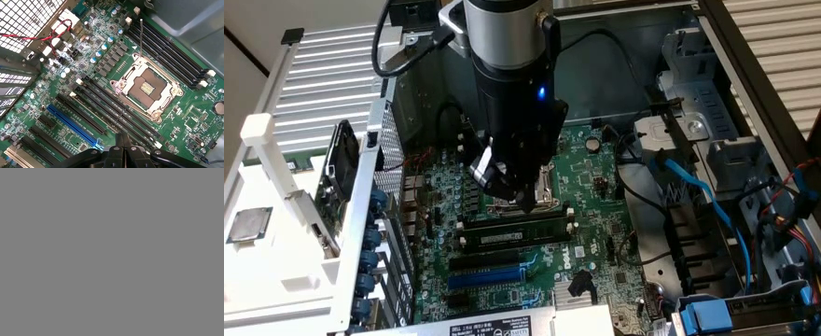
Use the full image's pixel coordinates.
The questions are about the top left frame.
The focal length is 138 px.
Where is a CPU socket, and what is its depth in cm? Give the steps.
Location: (149, 87)
Edges: (126, 72), (168, 105)
Size in pixels = sqrt((168 - 126)^2 + (105 - 72)^2) = 53 px
True size: about 8.3 cm
Distance from the camera = focal length * true size / size in pixels = 138 * 8.3 / 53 = 21.6 cm
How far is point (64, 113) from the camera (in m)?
0.211
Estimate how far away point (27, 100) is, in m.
0.210
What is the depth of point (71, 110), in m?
0.201
